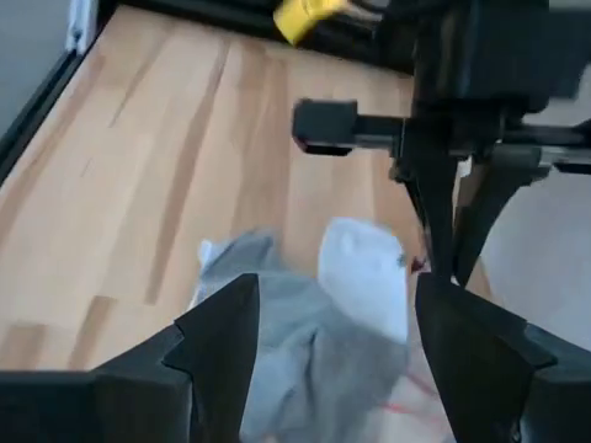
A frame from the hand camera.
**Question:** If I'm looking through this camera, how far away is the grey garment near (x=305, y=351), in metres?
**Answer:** 0.250 metres.

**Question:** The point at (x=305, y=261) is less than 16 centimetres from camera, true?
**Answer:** Nope

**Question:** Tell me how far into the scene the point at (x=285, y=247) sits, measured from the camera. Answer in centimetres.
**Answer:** Roughly 34.5 centimetres from the viewpoint.

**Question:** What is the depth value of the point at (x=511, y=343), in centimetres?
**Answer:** Maybe 6.5 centimetres.

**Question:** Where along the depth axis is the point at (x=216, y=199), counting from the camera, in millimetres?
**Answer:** The camera is 357 millimetres from the point at (x=216, y=199).

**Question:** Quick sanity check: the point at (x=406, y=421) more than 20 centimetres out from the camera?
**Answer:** Yep

